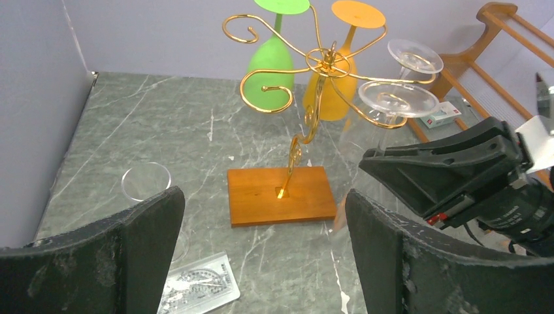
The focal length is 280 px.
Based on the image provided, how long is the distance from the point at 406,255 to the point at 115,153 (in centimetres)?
61.6

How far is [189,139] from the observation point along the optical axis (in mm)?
630

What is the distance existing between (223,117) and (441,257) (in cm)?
65.8

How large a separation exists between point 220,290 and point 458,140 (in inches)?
15.69

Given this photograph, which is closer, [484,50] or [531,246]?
[531,246]

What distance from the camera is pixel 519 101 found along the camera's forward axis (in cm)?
80.2

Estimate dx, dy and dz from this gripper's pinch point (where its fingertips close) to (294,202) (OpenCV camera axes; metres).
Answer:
(0.042, 0.069, 0.412)

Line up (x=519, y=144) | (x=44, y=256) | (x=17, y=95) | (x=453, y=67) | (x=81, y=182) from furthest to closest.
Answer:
(x=453, y=67), (x=81, y=182), (x=17, y=95), (x=519, y=144), (x=44, y=256)

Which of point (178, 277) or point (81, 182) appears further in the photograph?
point (81, 182)

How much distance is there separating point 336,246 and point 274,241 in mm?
120

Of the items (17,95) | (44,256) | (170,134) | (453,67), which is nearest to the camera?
(44,256)

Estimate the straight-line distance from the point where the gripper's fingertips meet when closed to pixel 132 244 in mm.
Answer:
70

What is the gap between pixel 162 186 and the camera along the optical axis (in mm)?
341

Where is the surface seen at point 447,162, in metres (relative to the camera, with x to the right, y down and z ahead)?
(0.150, 0.003, 0.245)

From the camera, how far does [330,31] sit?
2.314 ft

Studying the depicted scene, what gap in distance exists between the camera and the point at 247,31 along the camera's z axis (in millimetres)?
684

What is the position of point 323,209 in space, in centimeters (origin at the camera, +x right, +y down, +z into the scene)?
(9.5, 10.1, 56.4)

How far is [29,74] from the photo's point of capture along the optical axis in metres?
0.48

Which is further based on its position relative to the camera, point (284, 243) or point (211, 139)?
point (211, 139)

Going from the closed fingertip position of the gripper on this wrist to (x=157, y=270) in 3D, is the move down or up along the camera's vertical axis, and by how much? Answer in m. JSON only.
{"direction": "down", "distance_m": 0.028}

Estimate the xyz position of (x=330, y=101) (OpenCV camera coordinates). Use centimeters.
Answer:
(8.6, -9.1, 44.8)

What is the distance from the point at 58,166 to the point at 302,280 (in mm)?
510

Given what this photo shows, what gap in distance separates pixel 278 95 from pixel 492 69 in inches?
29.97

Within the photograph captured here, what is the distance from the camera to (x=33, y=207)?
0.48 m

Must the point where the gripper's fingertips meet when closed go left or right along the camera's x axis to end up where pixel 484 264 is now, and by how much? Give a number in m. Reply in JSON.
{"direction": "right", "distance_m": 0.044}

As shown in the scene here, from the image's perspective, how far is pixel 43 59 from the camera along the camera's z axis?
516 mm

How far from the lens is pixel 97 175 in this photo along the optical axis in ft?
1.76
